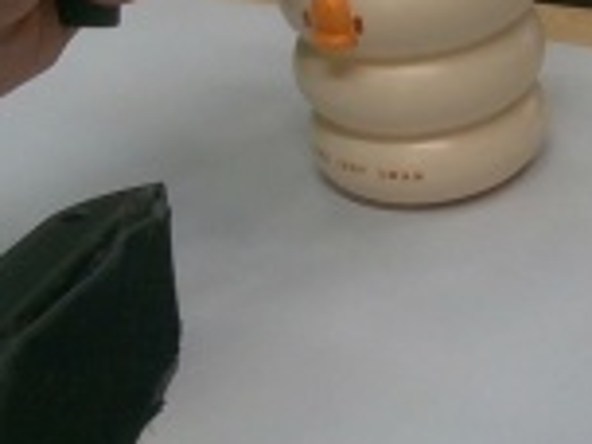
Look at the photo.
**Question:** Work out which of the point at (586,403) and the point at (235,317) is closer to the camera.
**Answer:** Closer: the point at (586,403)

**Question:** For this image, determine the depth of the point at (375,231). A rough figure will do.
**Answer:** It's about 331 millimeters away.

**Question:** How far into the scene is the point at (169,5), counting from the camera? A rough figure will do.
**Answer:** Close to 605 millimeters.

